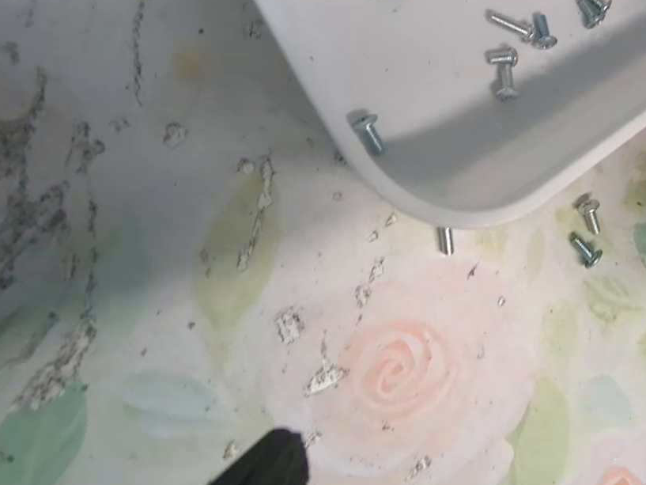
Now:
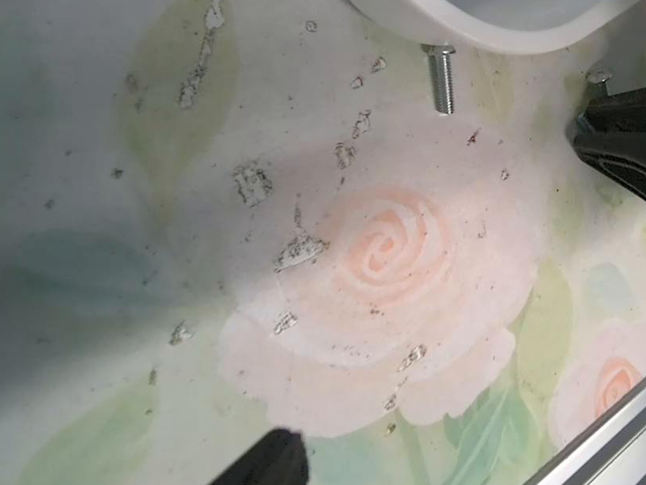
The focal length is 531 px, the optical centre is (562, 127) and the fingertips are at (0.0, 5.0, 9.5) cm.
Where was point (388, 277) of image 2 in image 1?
[397, 397]
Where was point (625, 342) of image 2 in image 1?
[624, 450]
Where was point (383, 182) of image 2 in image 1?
[393, 316]
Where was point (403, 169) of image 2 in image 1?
[411, 304]
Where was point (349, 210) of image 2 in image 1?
[365, 341]
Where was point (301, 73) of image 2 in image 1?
[329, 233]
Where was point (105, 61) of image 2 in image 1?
[186, 242]
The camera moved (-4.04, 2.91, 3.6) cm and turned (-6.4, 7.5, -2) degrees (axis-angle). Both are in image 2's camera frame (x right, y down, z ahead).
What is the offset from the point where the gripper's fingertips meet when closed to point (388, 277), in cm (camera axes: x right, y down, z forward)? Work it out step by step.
Match in image 1: (397, 397)
Lens distortion: small
With the camera's turn undone = (397, 397) rotated by (6.4, -7.5, 2) degrees = (319, 331)
Shift in x = 319 - 388 = -69 px
Pixels from centre = 319 - 562 = -243 px
Depth = (focal length * move right - pixels from centre * move ahead) / shift = (531 * (-4.04) - (-243) * 3.6) / (-69) = (-2145.24 - (-874.8)) / (-69) = -1270.44 / (-69) = 18.4 cm
Right of the camera ≈ -6.0 cm
Down from the camera ≈ 4.8 cm
Offset = (right, down, depth) - fingertips = (-6.0, 4.8, 18.4) - (0.0, 5.0, 9.5) = (-6.0, -0.2, 8.9) cm
Between the fingers? no
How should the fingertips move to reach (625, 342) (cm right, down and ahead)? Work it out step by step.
Match in image 1: (624, 450)
Lens distortion: small
With the camera's turn undone = (624, 450) rotated by (6.4, -7.5, 2) degrees = (543, 373)
Shift in x = 543 - 625 = -82 px
Pixels from centre = 543 - 562 = -19 px
Depth = (focal length * move right - pixels from centre * move ahead) / shift = (531 * (-4.04) - (-19) * 3.6) / (-82) = (-2145.24 - (-68.4)) / (-82) = -2076.84 / (-82) = 25.3 cm
Right of the camera ≈ 3.0 cm
Down from the camera ≈ 9.6 cm
Offset = (right, down, depth) - fingertips = (3.0, 9.6, 25.3) - (0.0, 5.0, 9.5) = (3.0, 4.6, 15.8) cm
Between the fingers? no
